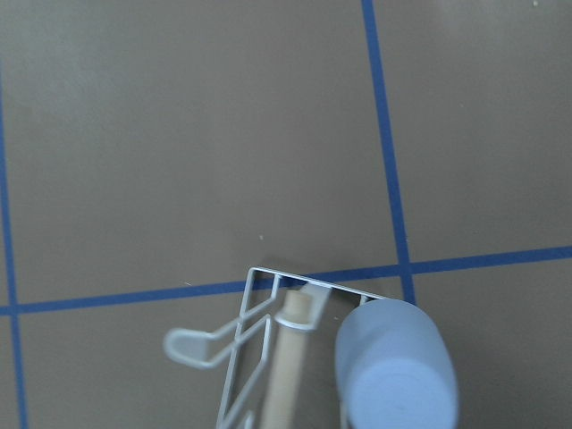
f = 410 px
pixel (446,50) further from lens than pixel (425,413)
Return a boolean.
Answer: True
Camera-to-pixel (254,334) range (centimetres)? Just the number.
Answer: 38.9
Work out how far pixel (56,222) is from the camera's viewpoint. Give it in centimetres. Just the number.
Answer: 43.4
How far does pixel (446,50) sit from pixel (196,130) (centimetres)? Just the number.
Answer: 24.3
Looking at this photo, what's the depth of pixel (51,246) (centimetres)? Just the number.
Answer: 43.4
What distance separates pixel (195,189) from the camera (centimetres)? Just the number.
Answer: 40.7
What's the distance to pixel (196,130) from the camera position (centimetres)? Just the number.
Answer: 40.9
